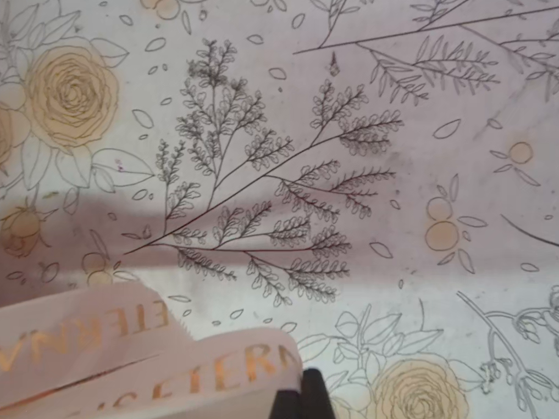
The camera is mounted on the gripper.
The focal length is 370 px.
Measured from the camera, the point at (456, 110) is 13.8 centimeters away.
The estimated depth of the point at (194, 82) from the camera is 14.7 centimeters.
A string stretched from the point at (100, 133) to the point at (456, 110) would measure 14.2 centimeters.
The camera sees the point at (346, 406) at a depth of 15.3 centimeters.
